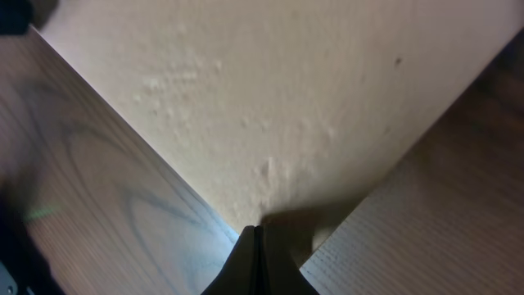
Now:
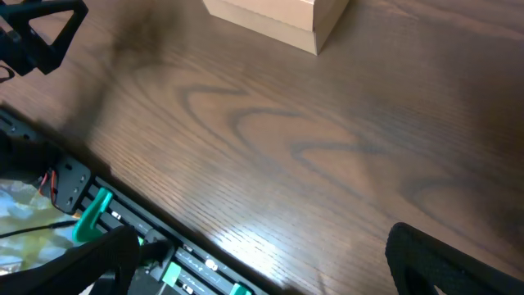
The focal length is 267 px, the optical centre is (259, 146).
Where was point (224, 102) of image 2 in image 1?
[178, 236]
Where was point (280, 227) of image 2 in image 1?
out of view
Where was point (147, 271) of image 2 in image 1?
out of view
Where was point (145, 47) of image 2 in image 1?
[77, 101]
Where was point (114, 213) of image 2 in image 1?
out of view
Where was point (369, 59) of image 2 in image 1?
[438, 250]
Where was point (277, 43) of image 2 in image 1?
hidden
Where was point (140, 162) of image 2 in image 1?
[79, 275]
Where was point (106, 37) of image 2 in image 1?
[31, 68]
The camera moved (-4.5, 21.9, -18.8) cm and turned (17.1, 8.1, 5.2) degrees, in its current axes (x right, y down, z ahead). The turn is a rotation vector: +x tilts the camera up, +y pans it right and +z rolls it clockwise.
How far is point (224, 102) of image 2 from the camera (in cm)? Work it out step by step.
In image 1: (178, 236)
Lens distortion: small
Corrected for the turn = (178, 236) rotated by (-17.1, -8.1, -5.2) degrees = (130, 359)
Shift in y = 359 - 102 = 257 px
Pixels from centre = 359 - 146 = 213 px
Depth = (focal length × move down - pixels from centre × move ahead) / shift = (267 × 21.9 - 213 × (-18.8)) / 257 = (5847.3 - (-4004.4)) / 257 = 9851.7 / 257 = 38.3 cm
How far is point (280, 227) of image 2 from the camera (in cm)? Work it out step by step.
In image 1: out of view, so can't triangulate
Depth ≈ 32.8 cm
